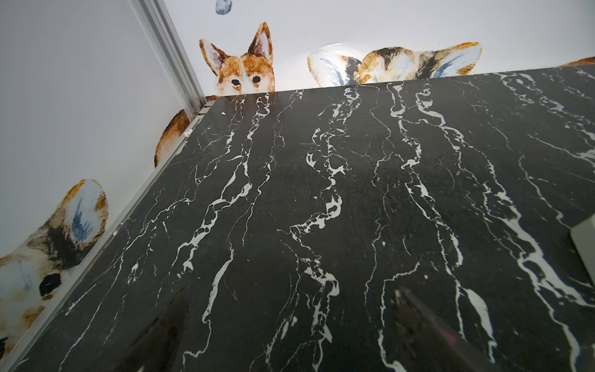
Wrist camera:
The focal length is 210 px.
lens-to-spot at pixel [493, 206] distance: 7.3 in
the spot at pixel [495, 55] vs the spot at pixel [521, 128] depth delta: 4.2 in
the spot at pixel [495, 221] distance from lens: 7.0 in
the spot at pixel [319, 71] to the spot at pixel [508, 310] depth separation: 10.7 in
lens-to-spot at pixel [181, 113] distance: 16.9 in
